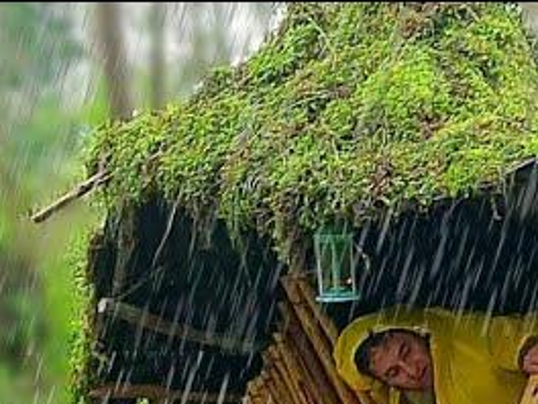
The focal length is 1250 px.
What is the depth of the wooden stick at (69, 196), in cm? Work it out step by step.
Endpoints: (31, 222), (109, 172)
Real size ≈ 37.9 cm
Apparent size = √((109 − 31)² + (222 − 172)²) = 93 px
Distance from the camera = focal length × real size / apparent size = 1250 × 37.9 / 93 = 509.4 cm
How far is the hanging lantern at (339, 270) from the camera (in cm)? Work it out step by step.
Endpoints: (335, 227), (339, 304)
Real size ≈ 27.2 cm
Apparent size = √((339 − 335)² + (304 − 227)²) = 77 px
Distance from the camera = focal length × real size / apparent size = 1250 × 27.2 / 77 = 441.6 cm
